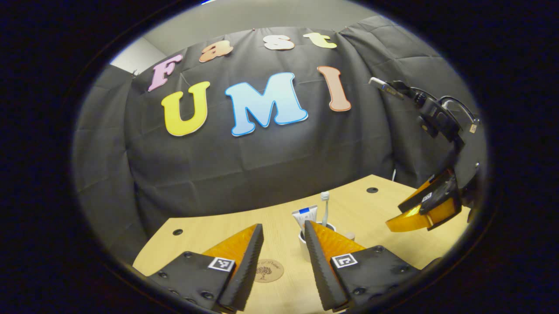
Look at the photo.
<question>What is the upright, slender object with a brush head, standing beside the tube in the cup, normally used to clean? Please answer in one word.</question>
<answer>Teeth</answer>
<question>Work out whether the spot at (292, 87) or the spot at (383, 235) is the more distant one.</question>
<answer>The spot at (292, 87)</answer>
<question>Tell me how far into the scene the spot at (312, 250) sits, measured from the camera. Use meters.</question>
<answer>Approx. 0.082 metres</answer>
<question>Does the spot at (318, 187) appear deeper in the image than the spot at (224, 254)? Answer yes or no.</question>
<answer>Yes</answer>
<question>Answer this for the image: the spot at (250, 164) closer to the camera than the toothpaste @ (306, 216)? Answer yes or no.</question>
<answer>No</answer>
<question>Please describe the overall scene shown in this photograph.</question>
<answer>A fisheye view shows a light wooden table in front of a black cloth backdrop decorated with colourful letters spelling "Fast UMI". Black and orange gripper fingers extend from the bottom edge towards a cup holding a tube and a toothbrush. Another robotic device with an orange gripper is visible on the right.</answer>
